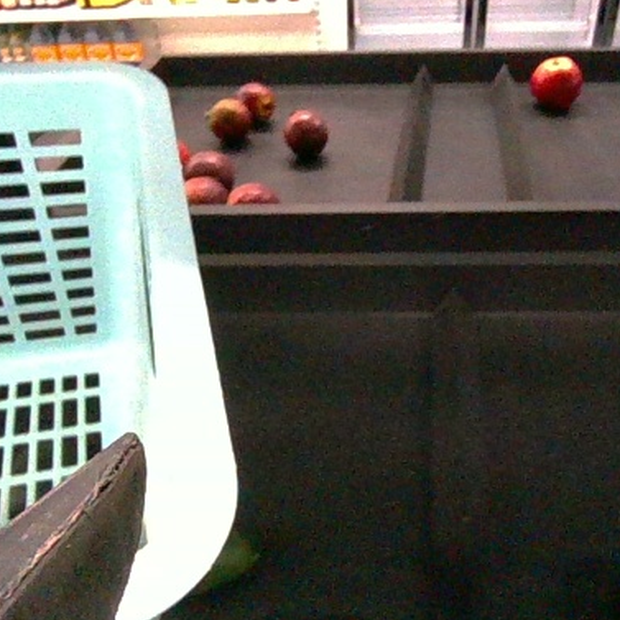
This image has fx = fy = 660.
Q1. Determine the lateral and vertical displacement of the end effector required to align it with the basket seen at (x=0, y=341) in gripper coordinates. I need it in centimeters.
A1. left by 24.2 cm, down by 15.6 cm

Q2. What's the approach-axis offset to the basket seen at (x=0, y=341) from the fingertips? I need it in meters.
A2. approx. 0.280 m

